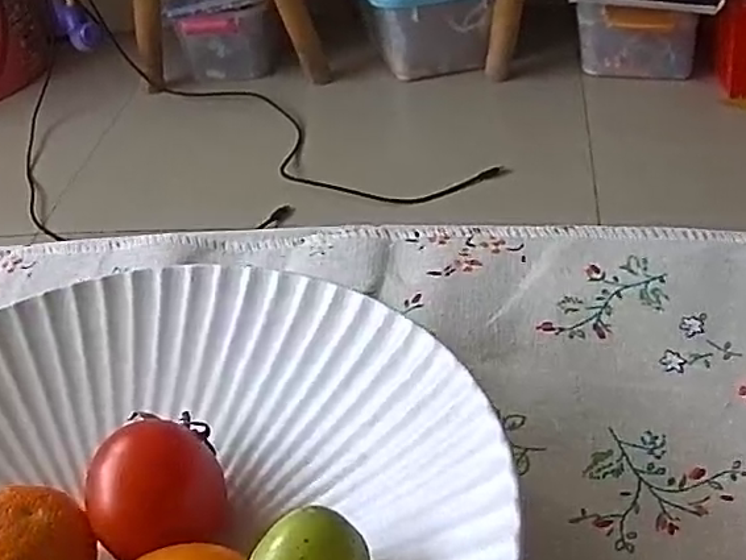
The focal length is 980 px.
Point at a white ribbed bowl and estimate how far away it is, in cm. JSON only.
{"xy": [103, 315], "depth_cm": 31.2}
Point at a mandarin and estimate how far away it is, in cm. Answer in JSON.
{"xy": [25, 547], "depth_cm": 24.6}
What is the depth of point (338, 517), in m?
0.220
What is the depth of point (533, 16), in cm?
110.9
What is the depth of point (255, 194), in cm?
103.2
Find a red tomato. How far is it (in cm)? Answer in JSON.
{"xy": [157, 486], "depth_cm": 24.9}
